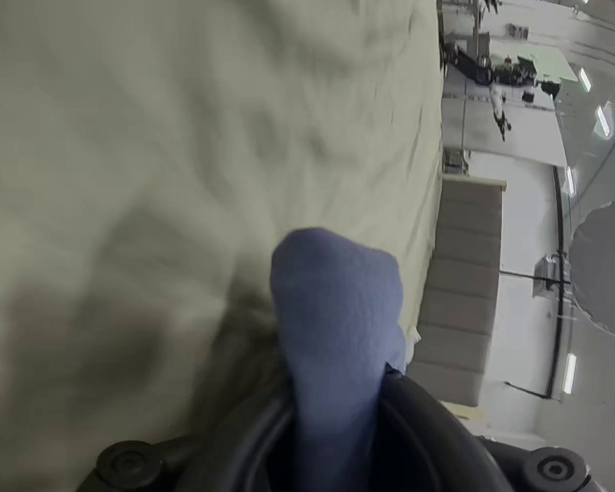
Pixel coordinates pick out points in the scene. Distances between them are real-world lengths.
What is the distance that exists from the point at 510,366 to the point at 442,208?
5.83 metres

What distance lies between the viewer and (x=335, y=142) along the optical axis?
15.5cm

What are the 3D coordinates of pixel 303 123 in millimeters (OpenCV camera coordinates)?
(-3, -56, 121)

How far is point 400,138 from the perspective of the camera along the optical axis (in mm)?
313

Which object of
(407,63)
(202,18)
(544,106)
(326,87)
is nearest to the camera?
(202,18)

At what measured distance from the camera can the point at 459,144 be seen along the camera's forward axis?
260.3 centimetres

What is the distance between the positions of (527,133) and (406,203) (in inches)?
125.90

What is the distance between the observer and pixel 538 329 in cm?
469.6

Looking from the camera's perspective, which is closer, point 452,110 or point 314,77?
point 314,77

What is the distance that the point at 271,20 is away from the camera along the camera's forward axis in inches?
3.14

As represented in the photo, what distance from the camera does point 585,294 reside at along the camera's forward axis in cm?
102.5

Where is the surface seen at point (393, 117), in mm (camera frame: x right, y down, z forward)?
(89, -139, 269)

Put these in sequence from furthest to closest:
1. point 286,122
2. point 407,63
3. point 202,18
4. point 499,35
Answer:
point 499,35, point 407,63, point 286,122, point 202,18

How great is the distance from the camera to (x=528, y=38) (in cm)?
323.7

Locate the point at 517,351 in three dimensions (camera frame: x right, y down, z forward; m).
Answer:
(4.589, 2.444, 4.761)

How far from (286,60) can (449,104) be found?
12.335 feet

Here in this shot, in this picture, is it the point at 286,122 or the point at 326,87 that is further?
the point at 326,87

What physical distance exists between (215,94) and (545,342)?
7287 mm

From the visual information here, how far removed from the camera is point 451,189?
1339mm

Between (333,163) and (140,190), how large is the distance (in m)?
0.12

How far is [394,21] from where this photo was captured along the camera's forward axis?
209 mm

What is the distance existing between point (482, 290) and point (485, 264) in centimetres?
13.0

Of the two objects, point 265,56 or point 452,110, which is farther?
point 452,110
